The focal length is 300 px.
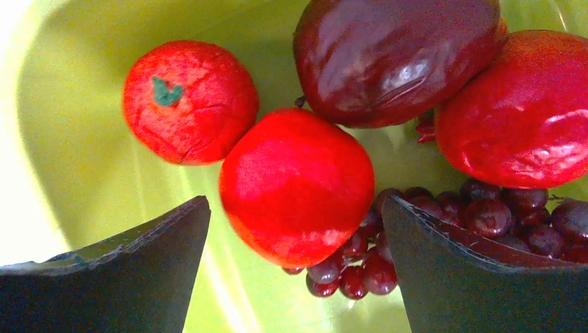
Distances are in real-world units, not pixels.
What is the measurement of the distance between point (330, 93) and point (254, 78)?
7.2cm

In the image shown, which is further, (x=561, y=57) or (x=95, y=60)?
(x=95, y=60)

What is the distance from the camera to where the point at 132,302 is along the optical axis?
8.0 centimetres

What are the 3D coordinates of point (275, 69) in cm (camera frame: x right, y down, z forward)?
(-1.3, -5.9, 18.0)

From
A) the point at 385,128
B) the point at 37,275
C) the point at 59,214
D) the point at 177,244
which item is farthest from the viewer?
the point at 385,128

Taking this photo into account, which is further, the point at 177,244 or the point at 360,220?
the point at 360,220

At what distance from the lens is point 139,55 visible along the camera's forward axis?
0.15 metres

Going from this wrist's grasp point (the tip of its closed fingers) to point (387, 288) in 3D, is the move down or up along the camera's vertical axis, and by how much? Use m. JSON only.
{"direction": "down", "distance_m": 0.053}

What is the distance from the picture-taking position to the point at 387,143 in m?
0.19

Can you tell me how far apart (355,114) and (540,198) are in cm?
11.3

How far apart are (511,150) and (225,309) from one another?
21.5cm

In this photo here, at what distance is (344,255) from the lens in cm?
17.7

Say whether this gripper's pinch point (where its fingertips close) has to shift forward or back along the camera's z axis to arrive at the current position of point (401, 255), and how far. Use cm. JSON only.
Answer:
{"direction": "back", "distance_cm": 2.6}

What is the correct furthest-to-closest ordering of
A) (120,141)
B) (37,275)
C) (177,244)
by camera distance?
(120,141) > (177,244) > (37,275)

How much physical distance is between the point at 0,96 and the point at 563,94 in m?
0.22

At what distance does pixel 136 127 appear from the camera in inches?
5.28

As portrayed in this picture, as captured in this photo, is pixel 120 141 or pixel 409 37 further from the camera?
pixel 120 141

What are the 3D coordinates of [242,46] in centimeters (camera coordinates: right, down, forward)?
(-3.2, -7.1, 17.5)

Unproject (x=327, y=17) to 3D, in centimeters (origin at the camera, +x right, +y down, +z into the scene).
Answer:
(1.3, -6.1, 12.0)

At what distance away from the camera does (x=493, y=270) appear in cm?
6.6

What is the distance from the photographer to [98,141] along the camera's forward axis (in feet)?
0.50

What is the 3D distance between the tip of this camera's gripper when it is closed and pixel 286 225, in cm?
2.3

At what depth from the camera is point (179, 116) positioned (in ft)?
0.42

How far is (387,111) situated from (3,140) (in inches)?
6.21

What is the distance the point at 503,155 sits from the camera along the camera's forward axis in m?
0.13

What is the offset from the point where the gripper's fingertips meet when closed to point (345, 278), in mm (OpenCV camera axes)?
(31, 51, 34)
